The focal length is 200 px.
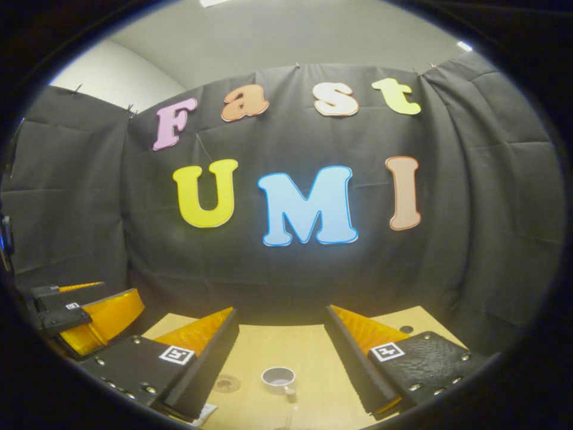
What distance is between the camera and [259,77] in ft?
2.589

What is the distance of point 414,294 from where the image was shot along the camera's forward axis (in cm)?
62.1

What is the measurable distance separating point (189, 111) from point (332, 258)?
107.4 cm

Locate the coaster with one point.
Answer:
[226, 383]

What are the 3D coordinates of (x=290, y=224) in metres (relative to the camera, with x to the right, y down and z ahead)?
(0.016, 0.037, 0.674)

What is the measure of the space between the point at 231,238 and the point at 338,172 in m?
0.487

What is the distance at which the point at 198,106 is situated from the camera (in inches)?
31.61

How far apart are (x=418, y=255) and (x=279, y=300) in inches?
23.31

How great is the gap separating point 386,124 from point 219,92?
866 millimetres

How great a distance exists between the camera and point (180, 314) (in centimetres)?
71.9

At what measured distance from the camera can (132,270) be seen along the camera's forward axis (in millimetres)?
752

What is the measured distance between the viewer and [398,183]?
24.77 inches

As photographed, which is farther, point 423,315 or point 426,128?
point 426,128

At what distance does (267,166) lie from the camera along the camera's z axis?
71.3 centimetres

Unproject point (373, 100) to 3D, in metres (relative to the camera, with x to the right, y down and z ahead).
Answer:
(0.421, -0.627, 0.700)

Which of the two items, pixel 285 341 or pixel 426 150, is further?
pixel 426 150

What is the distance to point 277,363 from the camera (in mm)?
415

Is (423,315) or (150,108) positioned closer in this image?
(423,315)
